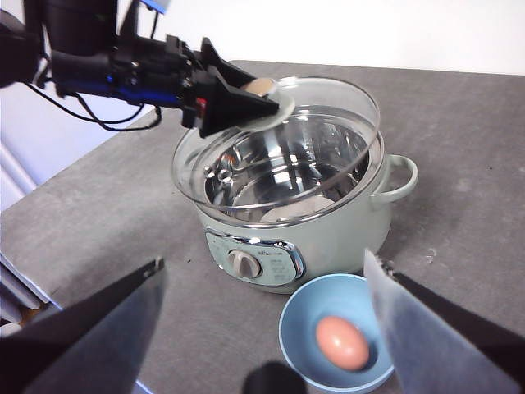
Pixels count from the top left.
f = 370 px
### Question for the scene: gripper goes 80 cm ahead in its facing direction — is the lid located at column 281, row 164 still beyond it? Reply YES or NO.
NO.

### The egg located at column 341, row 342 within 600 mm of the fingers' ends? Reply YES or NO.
YES.

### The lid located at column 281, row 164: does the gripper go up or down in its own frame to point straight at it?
In the gripper's own frame, the vertical direction toward the lid located at column 281, row 164 is down.

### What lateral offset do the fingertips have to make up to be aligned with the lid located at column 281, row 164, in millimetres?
Close to 19 mm to the right.

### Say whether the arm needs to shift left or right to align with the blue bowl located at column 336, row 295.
I'd say right.

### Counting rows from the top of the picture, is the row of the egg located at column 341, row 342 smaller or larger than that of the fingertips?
The row number is larger for the egg located at column 341, row 342.

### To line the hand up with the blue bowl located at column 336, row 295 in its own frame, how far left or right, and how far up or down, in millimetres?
Shift 74 mm to the right and 174 mm down.

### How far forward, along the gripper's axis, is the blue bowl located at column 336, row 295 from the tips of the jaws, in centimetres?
22.1 cm along the approach axis.

